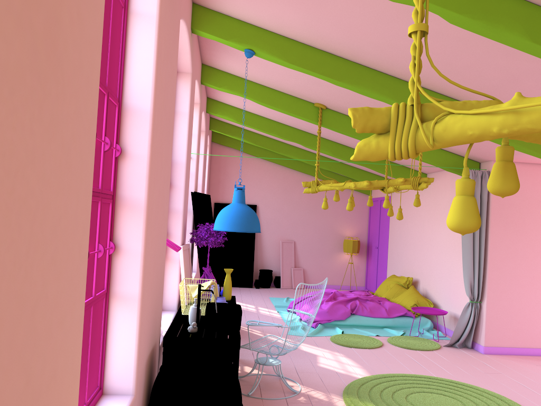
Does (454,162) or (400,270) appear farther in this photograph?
(400,270)

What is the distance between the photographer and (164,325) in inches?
187

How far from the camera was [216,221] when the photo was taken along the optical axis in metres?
5.01

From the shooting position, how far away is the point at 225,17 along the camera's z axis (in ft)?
16.7

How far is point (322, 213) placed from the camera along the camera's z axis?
12983 millimetres

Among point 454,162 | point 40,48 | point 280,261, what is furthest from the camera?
point 280,261

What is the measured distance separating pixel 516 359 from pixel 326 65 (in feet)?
16.8

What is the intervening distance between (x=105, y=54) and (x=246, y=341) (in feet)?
17.4

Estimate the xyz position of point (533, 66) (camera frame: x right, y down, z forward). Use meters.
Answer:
(2.29, -1.24, 4.08)

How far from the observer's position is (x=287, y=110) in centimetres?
717

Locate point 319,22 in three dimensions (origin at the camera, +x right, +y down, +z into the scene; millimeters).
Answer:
(480, -1808, 4557)

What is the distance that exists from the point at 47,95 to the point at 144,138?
1.72m

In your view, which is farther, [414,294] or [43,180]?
[414,294]

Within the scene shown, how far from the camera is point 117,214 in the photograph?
2924mm

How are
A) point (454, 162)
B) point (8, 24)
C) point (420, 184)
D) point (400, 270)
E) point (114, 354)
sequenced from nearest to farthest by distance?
point (8, 24) → point (114, 354) → point (420, 184) → point (454, 162) → point (400, 270)

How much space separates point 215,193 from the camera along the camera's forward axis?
12.7m

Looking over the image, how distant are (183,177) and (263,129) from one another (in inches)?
154

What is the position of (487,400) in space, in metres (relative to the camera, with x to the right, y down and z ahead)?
(2.32, 2.04, 4.99)

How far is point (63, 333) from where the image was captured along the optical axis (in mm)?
1484

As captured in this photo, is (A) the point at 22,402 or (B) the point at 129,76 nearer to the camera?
(A) the point at 22,402

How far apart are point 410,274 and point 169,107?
7685 millimetres

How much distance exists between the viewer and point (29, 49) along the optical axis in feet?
3.66

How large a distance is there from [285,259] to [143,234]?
9.89 m
